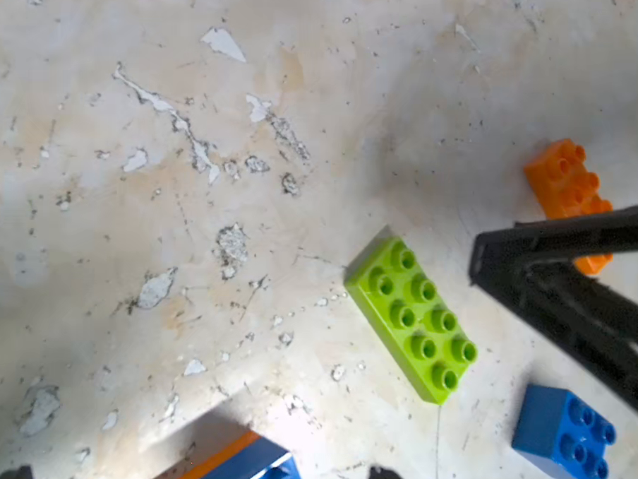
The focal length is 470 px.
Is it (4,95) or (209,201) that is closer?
(4,95)

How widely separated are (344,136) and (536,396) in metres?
0.154

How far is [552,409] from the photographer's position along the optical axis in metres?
0.258

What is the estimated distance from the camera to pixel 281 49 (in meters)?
0.214

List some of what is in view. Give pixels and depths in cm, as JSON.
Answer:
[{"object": "green brick", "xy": [409, 319], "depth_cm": 21.9}]

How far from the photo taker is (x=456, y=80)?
275mm

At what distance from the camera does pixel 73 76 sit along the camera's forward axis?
0.524ft

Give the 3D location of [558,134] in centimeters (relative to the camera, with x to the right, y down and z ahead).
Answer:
(13.4, -5.8, 31.6)

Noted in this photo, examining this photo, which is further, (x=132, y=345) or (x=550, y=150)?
(x=550, y=150)

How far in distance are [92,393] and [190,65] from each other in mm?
126

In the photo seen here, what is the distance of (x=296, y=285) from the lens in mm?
204

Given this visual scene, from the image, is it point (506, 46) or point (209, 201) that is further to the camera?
point (506, 46)

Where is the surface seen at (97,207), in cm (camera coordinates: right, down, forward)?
(-8.1, -1.1, 16.0)

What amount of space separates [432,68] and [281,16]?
90 mm

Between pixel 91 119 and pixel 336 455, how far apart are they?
16.1 centimetres

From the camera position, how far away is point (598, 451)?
26.3 cm

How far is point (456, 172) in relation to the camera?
0.871ft

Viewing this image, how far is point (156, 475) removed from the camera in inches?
6.39
